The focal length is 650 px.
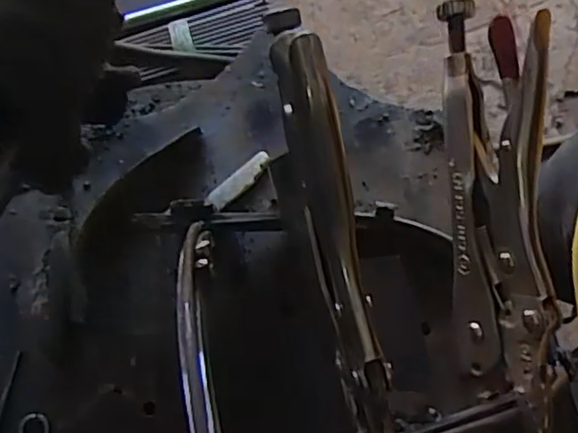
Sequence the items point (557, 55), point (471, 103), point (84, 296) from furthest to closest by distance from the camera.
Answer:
point (557, 55) > point (84, 296) > point (471, 103)

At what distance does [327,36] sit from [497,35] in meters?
1.11

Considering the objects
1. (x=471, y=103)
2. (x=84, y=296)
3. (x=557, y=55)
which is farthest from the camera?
(x=557, y=55)

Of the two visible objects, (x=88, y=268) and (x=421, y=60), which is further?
(x=421, y=60)

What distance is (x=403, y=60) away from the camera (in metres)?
1.32

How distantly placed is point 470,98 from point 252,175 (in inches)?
6.04

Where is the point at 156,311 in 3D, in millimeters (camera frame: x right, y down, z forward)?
(-77, 56, 379)

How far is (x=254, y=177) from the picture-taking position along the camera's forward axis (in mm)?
386

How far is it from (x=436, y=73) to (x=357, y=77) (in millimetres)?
162

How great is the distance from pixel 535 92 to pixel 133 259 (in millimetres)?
242

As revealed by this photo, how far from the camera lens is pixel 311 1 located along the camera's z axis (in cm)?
133.8

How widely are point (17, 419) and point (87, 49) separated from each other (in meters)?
0.23

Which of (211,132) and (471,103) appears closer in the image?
(471,103)

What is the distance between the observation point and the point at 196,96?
0.40 m

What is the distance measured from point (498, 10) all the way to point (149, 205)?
1165mm

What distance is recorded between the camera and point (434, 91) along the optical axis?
4.282ft

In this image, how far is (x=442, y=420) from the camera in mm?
264

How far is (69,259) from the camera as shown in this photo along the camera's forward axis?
1.241ft

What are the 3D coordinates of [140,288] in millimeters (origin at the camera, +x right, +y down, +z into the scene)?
(-87, 42, 381)

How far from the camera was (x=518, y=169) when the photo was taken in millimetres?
254

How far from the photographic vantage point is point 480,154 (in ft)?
0.89

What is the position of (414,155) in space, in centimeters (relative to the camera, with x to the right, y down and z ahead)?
(7.6, -3.7, 38.9)

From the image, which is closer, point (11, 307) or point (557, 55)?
point (11, 307)
